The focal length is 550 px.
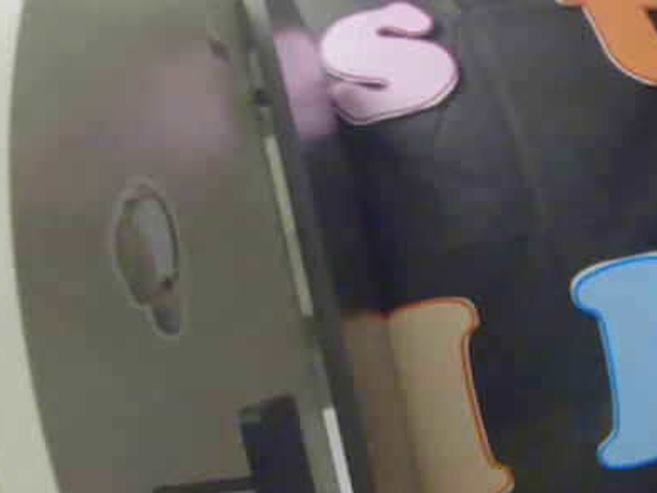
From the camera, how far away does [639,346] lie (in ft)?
1.895

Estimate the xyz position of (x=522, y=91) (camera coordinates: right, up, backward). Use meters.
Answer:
(0.252, 0.247, -0.666)

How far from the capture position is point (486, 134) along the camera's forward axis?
0.666 meters

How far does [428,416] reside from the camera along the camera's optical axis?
619 mm

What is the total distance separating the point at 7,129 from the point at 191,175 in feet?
0.333

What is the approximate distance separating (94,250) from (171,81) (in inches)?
4.35

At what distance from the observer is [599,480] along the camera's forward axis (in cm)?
56.8

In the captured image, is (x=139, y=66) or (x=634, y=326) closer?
(x=139, y=66)

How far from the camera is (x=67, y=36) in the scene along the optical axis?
12.2 centimetres

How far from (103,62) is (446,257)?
55.8 cm

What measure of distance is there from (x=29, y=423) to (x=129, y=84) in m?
0.121

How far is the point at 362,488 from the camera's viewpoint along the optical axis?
270 mm

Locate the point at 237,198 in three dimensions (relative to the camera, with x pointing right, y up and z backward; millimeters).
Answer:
(-41, 26, -244)

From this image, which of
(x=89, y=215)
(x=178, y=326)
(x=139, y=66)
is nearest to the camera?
(x=89, y=215)

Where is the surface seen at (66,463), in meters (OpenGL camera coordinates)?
(-0.047, -0.041, -0.079)

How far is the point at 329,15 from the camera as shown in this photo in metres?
0.781

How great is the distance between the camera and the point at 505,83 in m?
0.674

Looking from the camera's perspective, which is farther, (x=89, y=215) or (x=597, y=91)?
(x=597, y=91)

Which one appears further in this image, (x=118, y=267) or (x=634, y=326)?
(x=634, y=326)

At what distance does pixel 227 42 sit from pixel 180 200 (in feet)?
0.611

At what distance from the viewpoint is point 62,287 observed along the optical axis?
0.098 m

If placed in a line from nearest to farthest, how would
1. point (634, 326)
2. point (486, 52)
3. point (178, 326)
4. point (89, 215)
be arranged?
point (89, 215)
point (178, 326)
point (634, 326)
point (486, 52)

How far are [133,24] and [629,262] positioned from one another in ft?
2.028
